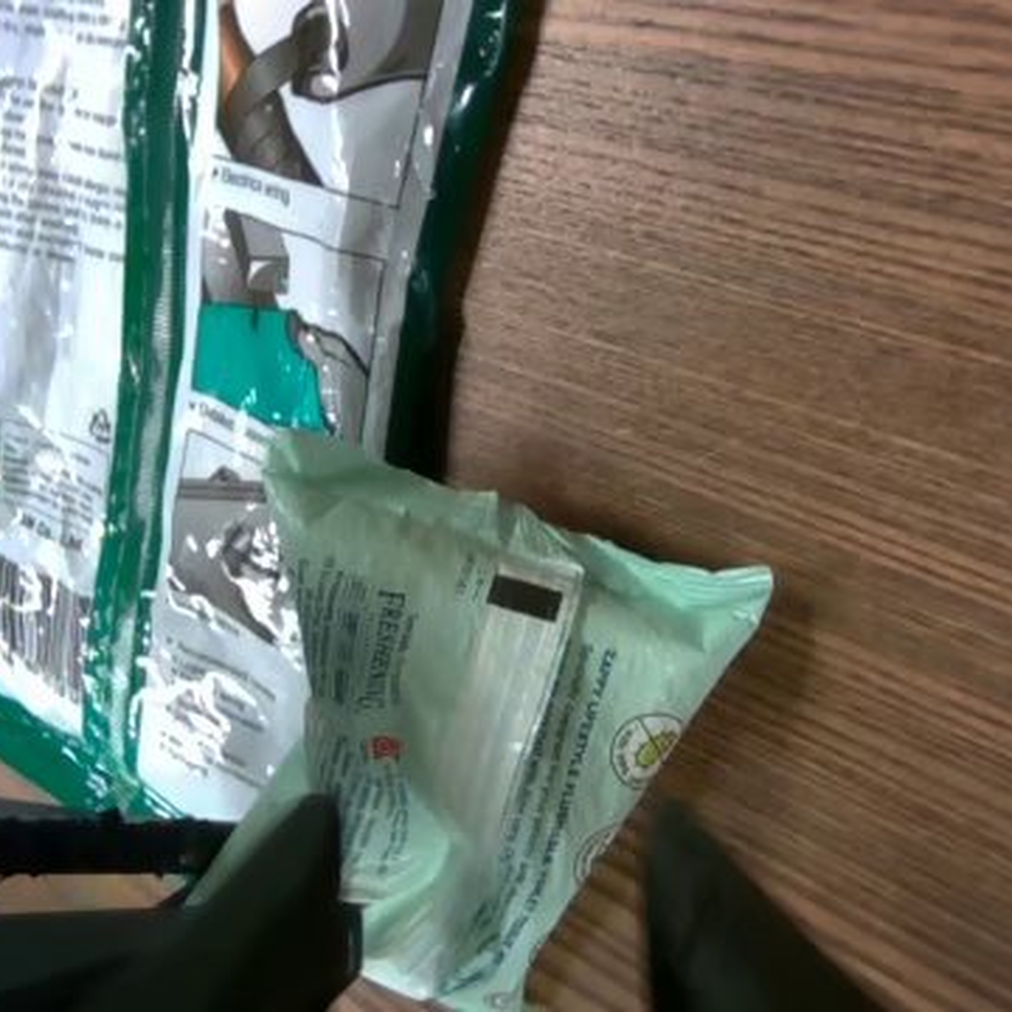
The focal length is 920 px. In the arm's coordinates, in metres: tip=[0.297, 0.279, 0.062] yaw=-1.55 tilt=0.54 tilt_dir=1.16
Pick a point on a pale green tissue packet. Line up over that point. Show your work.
Pale green tissue packet: pixel (521, 650)
Going straight down, the gripper lands at: (636, 691)
Gap right in the picture: about -0.015 m
Gap up in the picture: about 0.005 m
Picture right, in the arm's axes = (cos(yaw), sin(yaw)) = (cos(-1.55), sin(-1.55)) = (0.021, -1.000)
Picture up, in the arm's axes = (-sin(yaw), cos(yaw)) = (1.000, 0.021)
Move = gap right * picture right + gap up * picture up = -0.015 * (0.021, -1.000) + 0.005 * (1.000, 0.021) = (0.005, 0.015) m
Goal = tip + move = (0.297, 0.279) + (0.005, 0.015) = (0.302, 0.294) m
Distance to move = sqrt(0.005^2 + 0.015^2) = 0.016 m
Lined up before the move (within 0.02 m)? 0.016 < 0.02, so yes
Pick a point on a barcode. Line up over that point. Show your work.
Barcode: pixel (40, 608)
Going straight down, the gripper lands at: (636, 691)
Gap right in the picture: about -0.167 m
Gap up in the picture: about -0.021 m (measured in the arm's xy plane; from this camera angle, the point appears above the landing spot)
Picture right, in the arm's axes = (cos(yaw), sin(yaw)) = (cos(-1.55), sin(-1.55)) = (0.021, -1.000)
Picture up, in the arm's axes = (-sin(yaw), cos(yaw)) = (1.000, 0.021)
Move = gap right * picture right + gap up * picture up = -0.167 * (0.021, -1.000) + (-0.021) * (1.000, 0.021) = (-0.025, 0.167) m
Goal = tip + move = (0.297, 0.279) + (-0.025, 0.167) = (0.272, 0.446) m
Distance to move = sqrt((-0.025)^2 + 0.167^2) = 0.169 m
Lined up before the move (within 0.02 m)? 0.169 >= 0.02, so no
